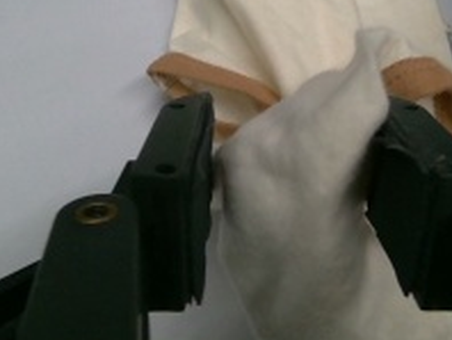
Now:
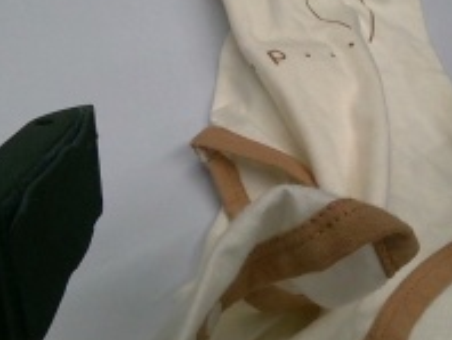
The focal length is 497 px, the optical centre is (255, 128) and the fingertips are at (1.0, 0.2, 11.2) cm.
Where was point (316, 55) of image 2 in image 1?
out of view
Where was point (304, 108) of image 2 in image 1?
[272, 29]
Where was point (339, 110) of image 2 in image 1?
[311, 30]
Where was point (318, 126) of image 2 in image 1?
[287, 48]
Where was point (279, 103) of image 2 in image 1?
[244, 25]
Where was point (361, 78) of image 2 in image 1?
out of view
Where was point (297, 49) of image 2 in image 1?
out of view
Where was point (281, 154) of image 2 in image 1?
[246, 78]
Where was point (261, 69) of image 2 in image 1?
out of view
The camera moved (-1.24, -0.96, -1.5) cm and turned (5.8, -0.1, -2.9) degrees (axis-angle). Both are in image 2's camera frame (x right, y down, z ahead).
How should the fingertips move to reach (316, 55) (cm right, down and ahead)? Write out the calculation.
Match in image 1: out of view, so can't triangulate
Estimated depth ≈ 22.4 cm
Right of the camera = (x - centre x) * depth / focal length = (316 - 255) * 22.4 / 497 = 2.7 cm
Down from the camera = (y - centre y) * depth / focal length = (55 - 128) * 22.4 / 497 = -3.3 cm
From the fingertips = (right, down, depth) - fingertips = (2.7, -3.3, 22.4) - (1.0, 0.2, 11.2) = (1.7, -3.5, 11.2) cm
If I closed now, would that point be between the fingertips? no
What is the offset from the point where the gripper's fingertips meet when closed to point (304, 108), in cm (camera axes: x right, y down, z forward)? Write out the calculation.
Match in image 1: (272, 29)
Lens distortion: small
With the camera's turn undone = (272, 29) rotated by (-5.8, 0.1, 2.9) degrees = (276, 81)
Shift in x = 276 - 304 = -28 px
Pixels from centre = 276 - 255 = 21 px
Depth = (focal length * move right - pixels from centre * move ahead) / shift = (497 * (-1.24) - 21 * (-1.5)) / (-28) = (-616.28 - (-31.5)) / (-28) = -584.78 / (-28) = 20.9 cm
Right of the camera = (x - centre x) * depth / focal length = (304 - 255) * 20.9 / 497 = 2.1 cm
Down from the camera = (y - centre y) * depth / focal length = (108 - 128) * 20.9 / 497 = -0.8 cm
From the fingertips = (right, down, depth) - fingertips = (2.1, -0.8, 20.9) - (1.0, 0.2, 11.2) = (1.1, -1.0, 9.7) cm
If I closed now, would that point be between the fingertips? no
